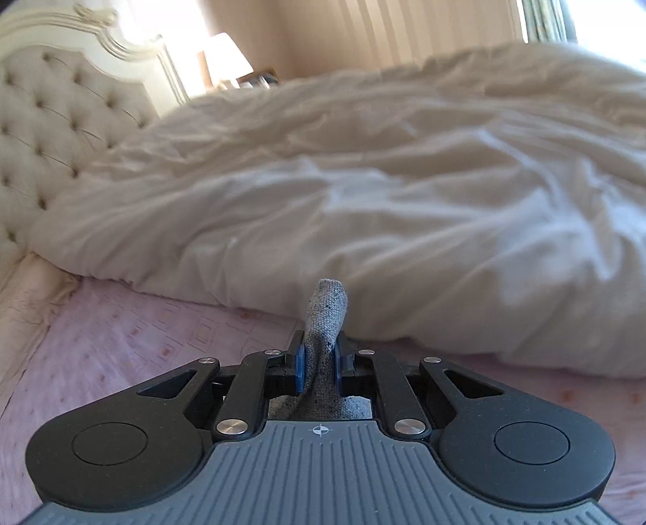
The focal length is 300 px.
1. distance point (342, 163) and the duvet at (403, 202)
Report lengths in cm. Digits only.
12.2
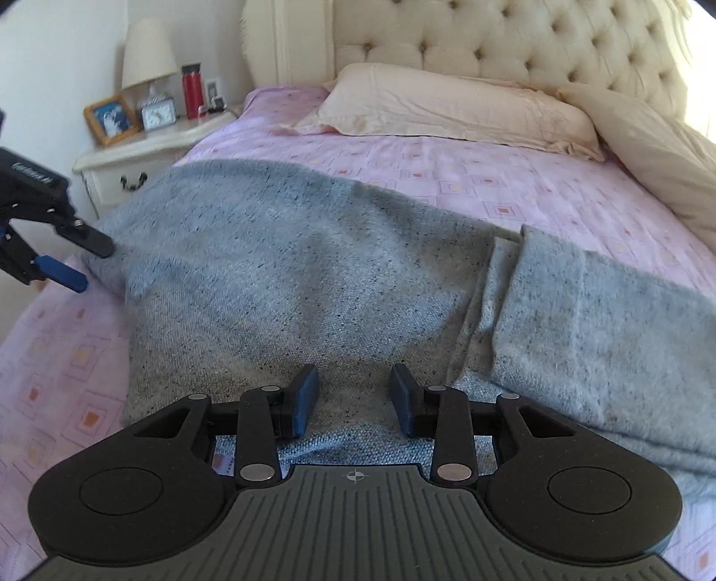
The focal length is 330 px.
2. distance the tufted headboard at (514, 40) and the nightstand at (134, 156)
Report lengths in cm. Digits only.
107.6
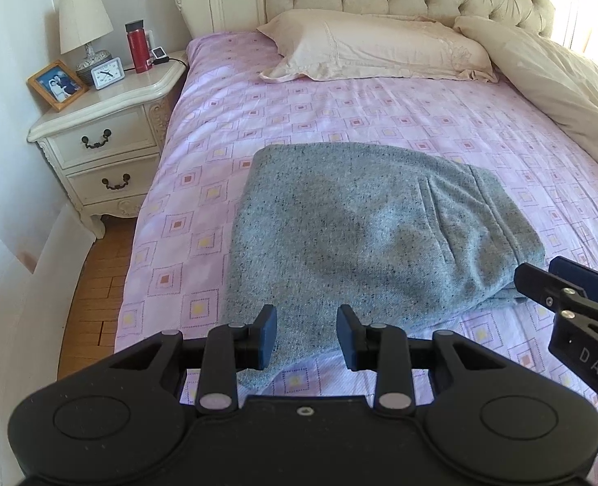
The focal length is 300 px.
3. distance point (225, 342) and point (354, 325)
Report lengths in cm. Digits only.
4.7
